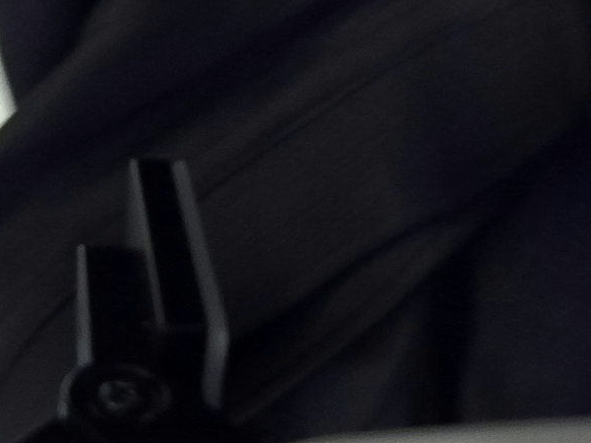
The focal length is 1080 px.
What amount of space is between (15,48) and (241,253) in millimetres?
63

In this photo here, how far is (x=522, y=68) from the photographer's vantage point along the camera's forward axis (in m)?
0.208

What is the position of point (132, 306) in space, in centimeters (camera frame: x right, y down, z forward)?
(-1.9, 1.0, 12.3)

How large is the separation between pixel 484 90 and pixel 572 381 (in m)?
0.073

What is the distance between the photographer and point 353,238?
8.58 inches

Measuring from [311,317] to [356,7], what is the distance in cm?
6.4

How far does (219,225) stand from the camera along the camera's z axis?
0.217 m

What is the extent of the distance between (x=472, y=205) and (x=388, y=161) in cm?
2.0

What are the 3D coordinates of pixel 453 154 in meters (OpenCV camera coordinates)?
(0.028, -0.013, 0.213)

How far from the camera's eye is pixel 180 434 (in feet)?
0.324

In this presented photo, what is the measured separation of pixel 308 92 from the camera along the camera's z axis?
211mm

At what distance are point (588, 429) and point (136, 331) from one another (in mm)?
50

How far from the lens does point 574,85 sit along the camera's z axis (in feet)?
0.692

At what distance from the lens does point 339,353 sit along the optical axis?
23.8 centimetres

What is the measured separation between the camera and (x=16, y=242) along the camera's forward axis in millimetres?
219

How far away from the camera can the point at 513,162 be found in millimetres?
216

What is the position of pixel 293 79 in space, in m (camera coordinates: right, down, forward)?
(-0.001, -0.027, 0.212)
